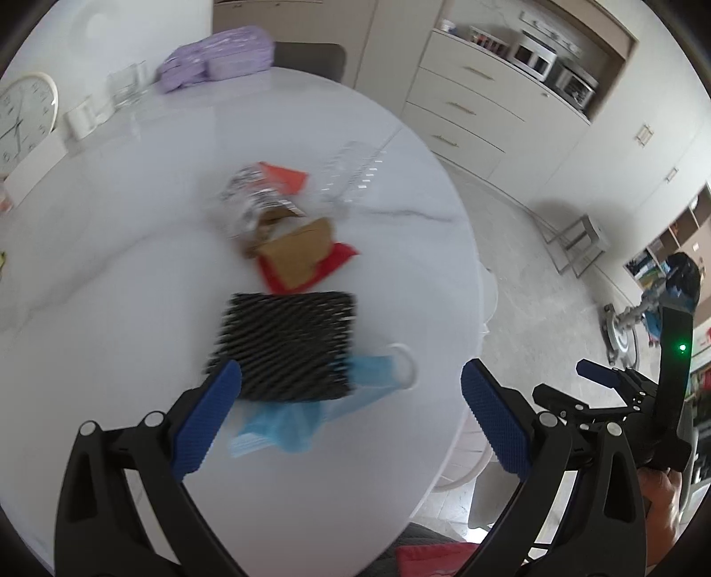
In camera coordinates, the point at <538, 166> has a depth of 58 in.
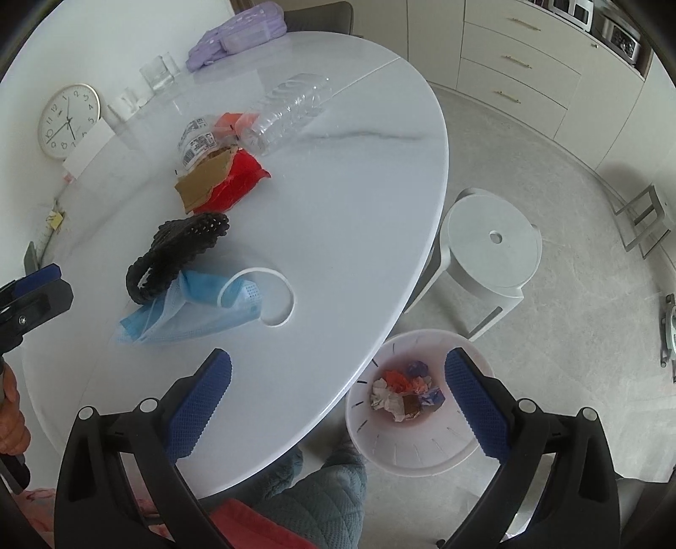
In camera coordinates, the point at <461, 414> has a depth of 17 in.
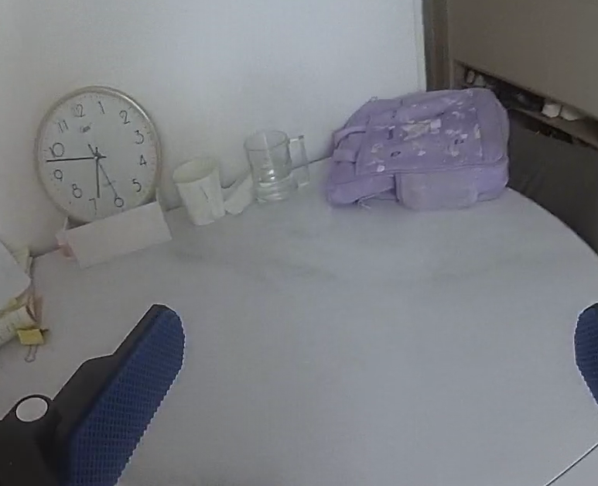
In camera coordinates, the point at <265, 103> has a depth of 37 in.
